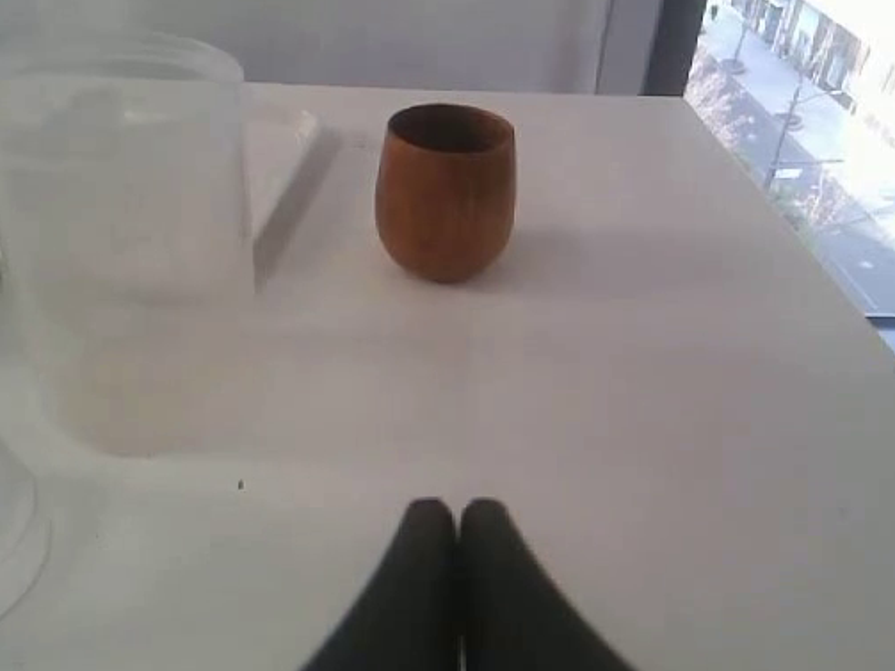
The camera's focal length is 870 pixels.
What would you say the width of the wide frosted plastic container @ <104, 136> is?
Options: 0.086 m | 0.164 m
=> 0.086 m
How long do you think the wide frosted plastic container @ <104, 136> is?
Options: 0.166 m | 0.317 m
=> 0.166 m
